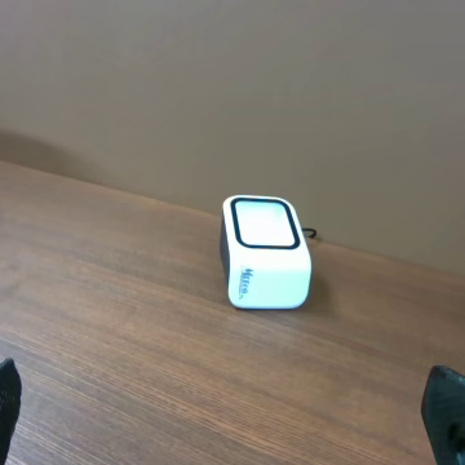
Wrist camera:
Relative to the hand, does the white box-shaped barcode scanner at column 265, row 252 fall on the left or right?
Right.
What forward distance along the tool axis separates the fingertips from the white box-shaped barcode scanner at column 265, row 252?
32.6 cm.
